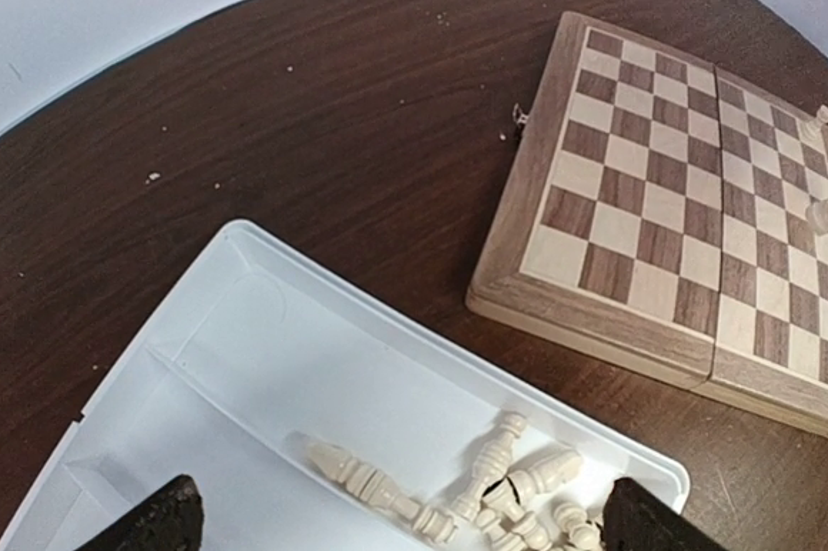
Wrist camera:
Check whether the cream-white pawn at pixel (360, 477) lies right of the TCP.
nope

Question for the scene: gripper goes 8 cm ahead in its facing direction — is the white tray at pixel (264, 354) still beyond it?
yep

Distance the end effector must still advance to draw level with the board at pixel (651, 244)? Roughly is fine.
18 cm

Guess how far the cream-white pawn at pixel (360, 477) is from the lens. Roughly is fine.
21 cm

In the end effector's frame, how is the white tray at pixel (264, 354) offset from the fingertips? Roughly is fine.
left 8 cm, then down 6 cm, then forward 15 cm

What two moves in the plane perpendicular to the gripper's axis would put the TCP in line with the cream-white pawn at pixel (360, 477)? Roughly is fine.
left 2 cm, then down 9 cm

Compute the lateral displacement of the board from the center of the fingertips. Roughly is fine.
right 14 cm

